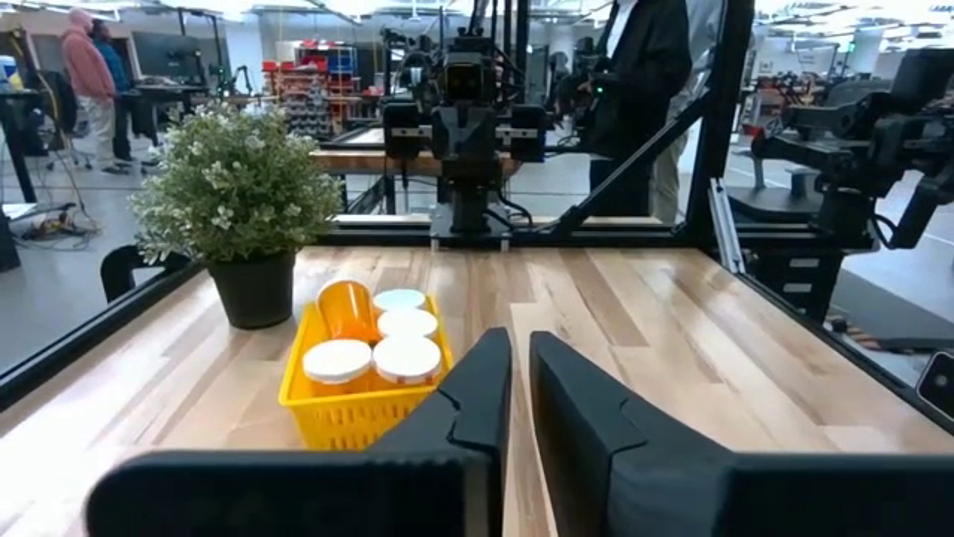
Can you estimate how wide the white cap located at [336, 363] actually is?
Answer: I'd put it at 4 cm.
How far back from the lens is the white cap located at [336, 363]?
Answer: The white cap located at [336, 363] sits about 32 cm away.
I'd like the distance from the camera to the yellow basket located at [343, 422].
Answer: It's roughly 31 cm from the lens.
